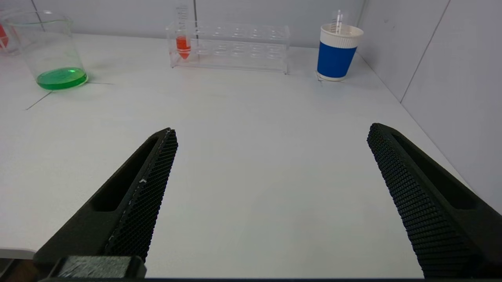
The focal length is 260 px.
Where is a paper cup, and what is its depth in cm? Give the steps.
Pixel: (339, 44)
Opposite edges: (319, 51), (353, 54)
Span in the image = √((353 − 319)² + (54 − 51)²) = 34 px
True span ≈ 6.1 cm
Distance = focal length × true span ÷ span in the image = 260 × 6.1 ÷ 34 = 46.6 cm
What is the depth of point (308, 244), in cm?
22.8
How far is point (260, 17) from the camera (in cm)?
63.0
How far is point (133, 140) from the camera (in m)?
0.33
